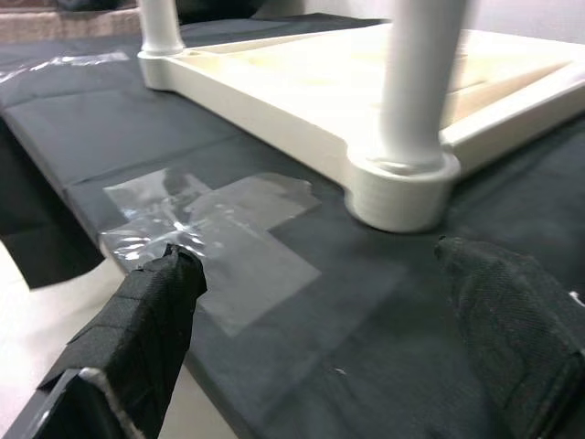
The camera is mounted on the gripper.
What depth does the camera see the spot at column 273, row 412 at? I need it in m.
0.128
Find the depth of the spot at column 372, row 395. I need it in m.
0.133
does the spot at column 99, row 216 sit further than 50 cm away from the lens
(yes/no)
no
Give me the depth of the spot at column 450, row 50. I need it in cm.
16.5
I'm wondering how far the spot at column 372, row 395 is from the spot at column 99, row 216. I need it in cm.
18.8
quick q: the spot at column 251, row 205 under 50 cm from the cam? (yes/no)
yes
